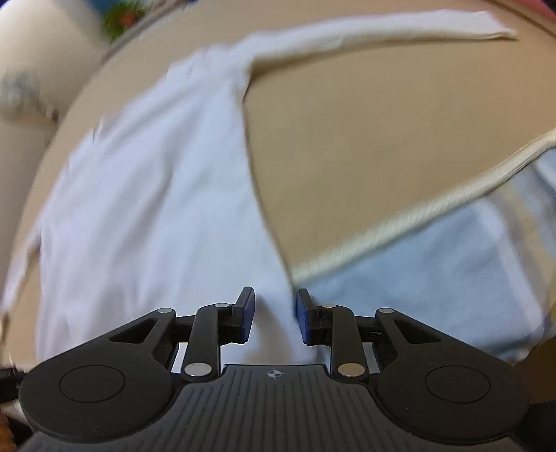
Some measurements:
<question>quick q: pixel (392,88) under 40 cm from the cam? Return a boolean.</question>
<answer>true</answer>
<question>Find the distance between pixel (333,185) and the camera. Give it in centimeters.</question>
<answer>18</answer>
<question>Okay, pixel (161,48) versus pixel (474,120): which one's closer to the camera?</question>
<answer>pixel (474,120)</answer>
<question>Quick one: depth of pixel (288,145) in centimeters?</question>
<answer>21</answer>
